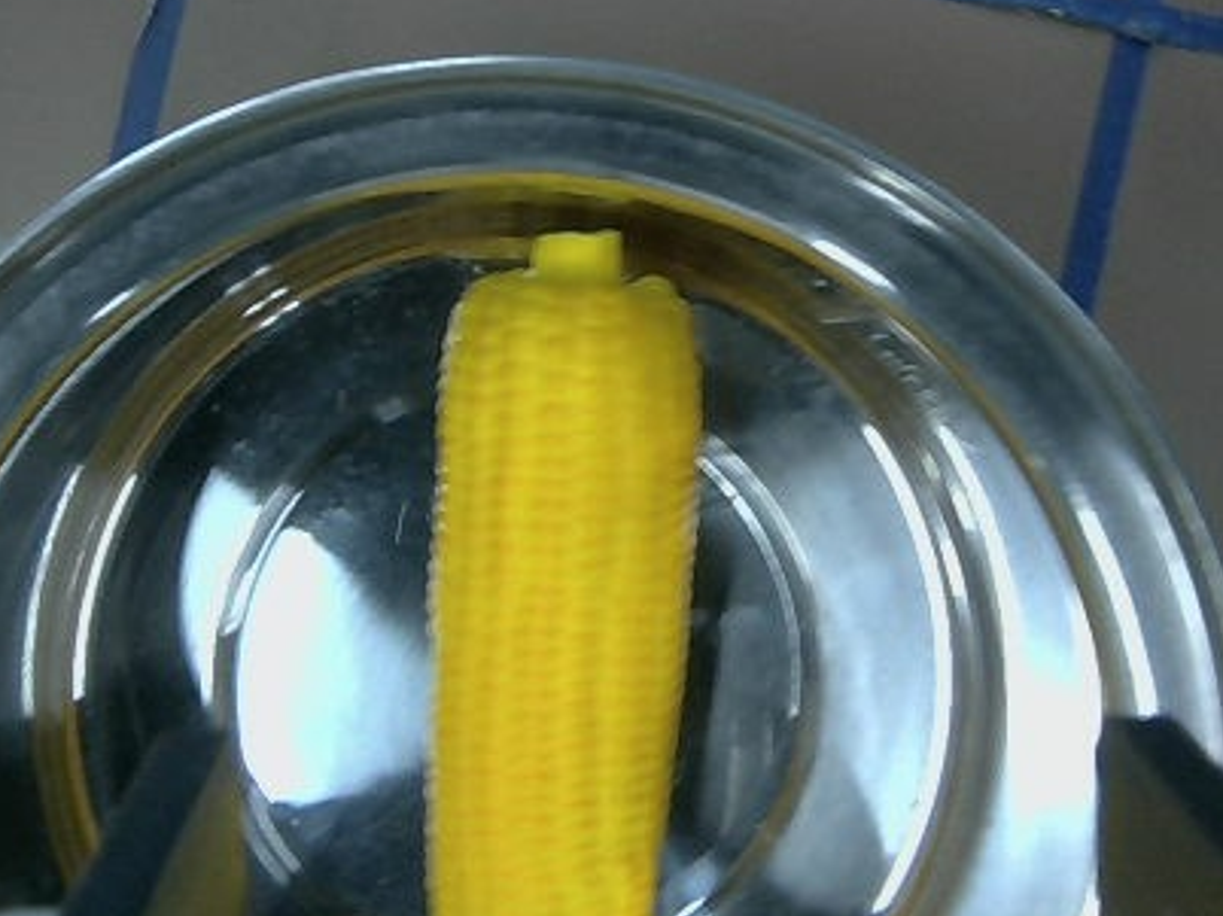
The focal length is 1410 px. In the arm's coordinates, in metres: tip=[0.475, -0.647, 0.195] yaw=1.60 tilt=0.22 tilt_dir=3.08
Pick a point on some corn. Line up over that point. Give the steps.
Corn: pixel (570, 397)
Spot straight below the gripper: (616, 625)
Error right in the image ≈ -0.007 m
Error up in the image ≈ 0.042 m
Image right, in the arm's axes = (cos(yaw), sin(yaw)) = (cos(1.60), sin(1.60)) = (-0.029, 1.000)
Image up, in the arm's axes = (-sin(yaw), cos(yaw)) = (-1.000, -0.029)
Move = error right × image right + error up × image up = -0.007 × (-0.029, 1.000) + 0.042 × (-1.000, -0.029) = (-0.042, -0.008) m
New position = tip + move = (0.475, -0.647) + (-0.042, -0.008) = (0.433, -0.655) m
Length of the move = √((-0.042)² + (-0.008)²) = 0.043 m
Lined up before the move (within 0.02 m)? 0.043 ≥ 0.02, so no
